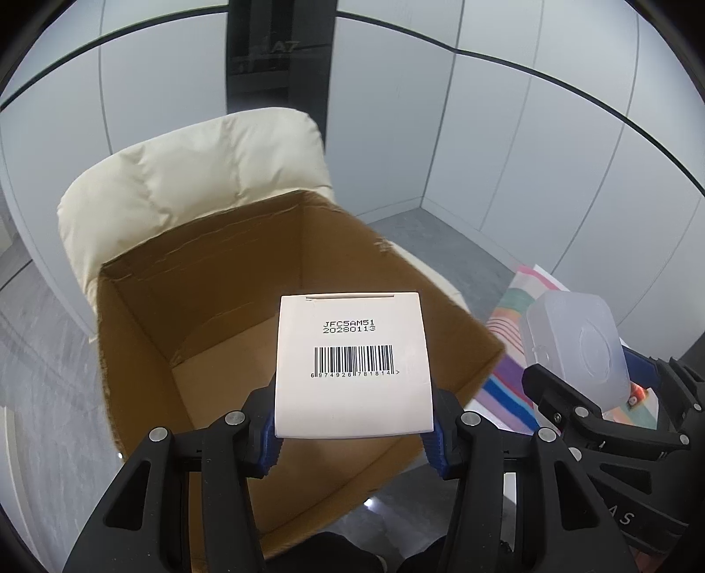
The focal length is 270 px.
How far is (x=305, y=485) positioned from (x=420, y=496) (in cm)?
52.1

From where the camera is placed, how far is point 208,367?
36.8cm

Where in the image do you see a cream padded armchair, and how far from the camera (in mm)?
(194, 172), 371 mm

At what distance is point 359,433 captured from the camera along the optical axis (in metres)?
0.075

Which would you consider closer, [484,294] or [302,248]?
[302,248]

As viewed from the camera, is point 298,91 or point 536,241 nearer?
point 298,91

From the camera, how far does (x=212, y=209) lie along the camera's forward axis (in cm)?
42.7

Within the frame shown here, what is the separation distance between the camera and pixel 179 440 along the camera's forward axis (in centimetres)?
6.4

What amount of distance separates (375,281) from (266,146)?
1.103 feet

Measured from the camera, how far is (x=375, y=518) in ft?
1.802

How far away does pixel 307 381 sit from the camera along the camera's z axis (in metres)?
0.080

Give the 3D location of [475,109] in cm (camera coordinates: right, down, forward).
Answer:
(63.2, -95.3, 102.2)

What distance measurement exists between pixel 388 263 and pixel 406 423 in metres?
0.207

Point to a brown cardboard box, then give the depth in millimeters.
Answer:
(220, 318), 381 millimeters

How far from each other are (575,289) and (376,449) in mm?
1310

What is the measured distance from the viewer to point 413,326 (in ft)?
0.292

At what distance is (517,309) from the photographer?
0.466 metres

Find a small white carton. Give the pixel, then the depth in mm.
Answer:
(353, 366), 83 mm

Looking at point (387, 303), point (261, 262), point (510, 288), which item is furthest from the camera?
point (510, 288)

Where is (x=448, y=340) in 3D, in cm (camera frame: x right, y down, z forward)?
(9.2, 4.0, 24.2)
